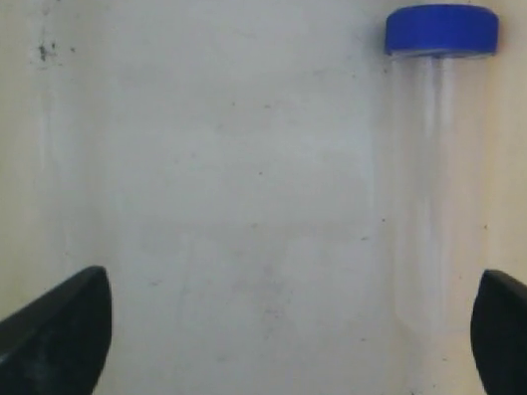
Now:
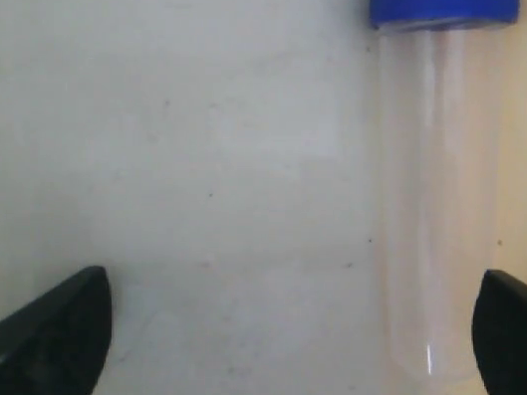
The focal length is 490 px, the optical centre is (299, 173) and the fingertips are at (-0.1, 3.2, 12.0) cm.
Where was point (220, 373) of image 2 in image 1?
[260, 314]
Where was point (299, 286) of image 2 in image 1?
[325, 250]
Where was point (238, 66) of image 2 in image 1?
[286, 79]
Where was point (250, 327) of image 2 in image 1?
[285, 279]
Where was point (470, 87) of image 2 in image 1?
[464, 102]
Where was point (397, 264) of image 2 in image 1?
[406, 239]
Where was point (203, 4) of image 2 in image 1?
[261, 35]
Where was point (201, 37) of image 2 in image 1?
[259, 58]
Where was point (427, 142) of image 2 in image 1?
[430, 146]
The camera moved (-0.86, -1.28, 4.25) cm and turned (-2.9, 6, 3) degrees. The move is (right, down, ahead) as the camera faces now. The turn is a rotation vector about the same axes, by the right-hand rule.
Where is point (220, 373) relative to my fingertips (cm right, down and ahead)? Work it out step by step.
Match in image 1: (260, 314)
Lens distortion: small
With the camera's turn undone = (260, 314) rotated by (2.9, -6, -3) degrees = (215, 292)
Disparity in y = 292 - 373 = -81 px
Pixels from centre = 292 - 173 = 119 px
Depth = (focal length * move down - pixels from centre * move ahead) / disparity = (490 * (-1.28) - 119 * 4.25) / (-81) = (-627.2 - 505.75) / (-81) = -1132.95 / (-81) = 14.0 cm
Right of the camera = (x - centre x) * depth / focal length = (220 - 299) * 14.0 / 490 = -2.3 cm
Down from the camera = (y - centre y) * depth / focal length = (373 - 173) * 14.0 / 490 = 5.7 cm
Offset = (right, down, depth) - fingertips = (-2.3, 5.7, 14.0) - (-0.1, 3.2, 12.0) = (-2.2, 2.5, 2.0) cm
If I closed now, would that point be between the fingertips? no
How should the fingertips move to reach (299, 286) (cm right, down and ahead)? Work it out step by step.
Match in image 1: (325, 250)
Lens distortion: small
With the camera's turn undone = (325, 250) rotated by (2.9, -6, -3) degrees = (277, 225)
Disparity in y = 225 - 286 = -61 px
Pixels from centre = 225 - 173 = 52 px
Depth = (focal length * move down - pixels from centre * move ahead) / disparity = (490 * (-1.28) - 52 * 4.25) / (-61) = (-627.2 - 221) / (-61) = -848.2 / (-61) = 13.9 cm
Right of the camera = (x - centre x) * depth / focal length = (299 - 299) * 13.9 / 490 = 0.0 cm
Down from the camera = (y - centre y) * depth / focal length = (286 - 173) * 13.9 / 490 = 3.2 cm
Offset = (right, down, depth) - fingertips = (0.0, 3.2, 13.9) - (-0.1, 3.2, 12.0) = (0.1, 0.0, 1.9) cm
If I closed now, would that point be between the fingertips? no
